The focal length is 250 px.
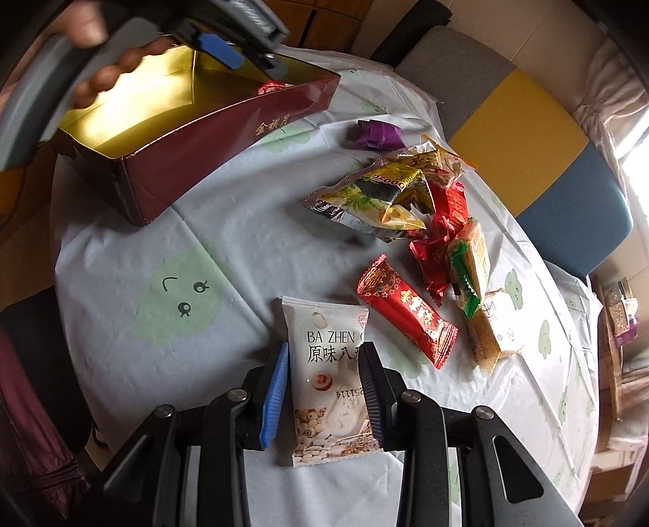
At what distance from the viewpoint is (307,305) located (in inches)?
5.25

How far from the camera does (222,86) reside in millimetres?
229

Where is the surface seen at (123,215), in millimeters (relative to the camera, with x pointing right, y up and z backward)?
(-129, 44, -119)

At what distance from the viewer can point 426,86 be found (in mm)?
663

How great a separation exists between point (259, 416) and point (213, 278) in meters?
0.084

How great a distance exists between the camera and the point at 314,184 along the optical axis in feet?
0.606

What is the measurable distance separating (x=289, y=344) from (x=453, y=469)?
152mm

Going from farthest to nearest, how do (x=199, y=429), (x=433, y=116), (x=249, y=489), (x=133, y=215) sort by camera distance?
(x=433, y=116) > (x=133, y=215) > (x=249, y=489) > (x=199, y=429)

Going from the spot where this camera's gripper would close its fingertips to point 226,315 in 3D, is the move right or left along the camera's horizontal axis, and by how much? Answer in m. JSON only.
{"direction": "left", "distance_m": 0.050}

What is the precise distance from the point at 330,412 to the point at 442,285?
0.122 m

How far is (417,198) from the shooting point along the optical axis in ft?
0.603

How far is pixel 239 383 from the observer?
11.0 centimetres

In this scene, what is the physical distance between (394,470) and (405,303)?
104 millimetres

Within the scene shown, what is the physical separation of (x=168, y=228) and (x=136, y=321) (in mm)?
61

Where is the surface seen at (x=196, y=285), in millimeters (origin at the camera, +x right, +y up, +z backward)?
(-68, -1, -122)

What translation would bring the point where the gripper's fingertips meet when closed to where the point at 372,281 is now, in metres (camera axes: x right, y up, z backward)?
(0.028, 0.038, -0.018)

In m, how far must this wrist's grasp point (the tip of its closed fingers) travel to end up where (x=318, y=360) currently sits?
0.014

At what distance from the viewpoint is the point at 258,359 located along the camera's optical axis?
118mm

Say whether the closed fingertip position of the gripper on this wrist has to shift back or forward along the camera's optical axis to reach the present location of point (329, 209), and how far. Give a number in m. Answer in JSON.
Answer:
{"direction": "forward", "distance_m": 0.024}

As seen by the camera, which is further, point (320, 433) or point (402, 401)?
point (320, 433)

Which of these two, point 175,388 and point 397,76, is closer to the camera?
point 175,388

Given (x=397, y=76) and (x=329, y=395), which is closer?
(x=329, y=395)

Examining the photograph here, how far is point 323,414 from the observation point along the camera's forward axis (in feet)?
0.340

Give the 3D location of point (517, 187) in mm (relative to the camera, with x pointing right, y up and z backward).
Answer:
(679, 335, -625)

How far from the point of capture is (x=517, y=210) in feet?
2.152

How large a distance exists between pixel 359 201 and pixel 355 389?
0.357 ft

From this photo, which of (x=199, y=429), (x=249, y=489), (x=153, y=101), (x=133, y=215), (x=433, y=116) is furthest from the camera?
(x=433, y=116)
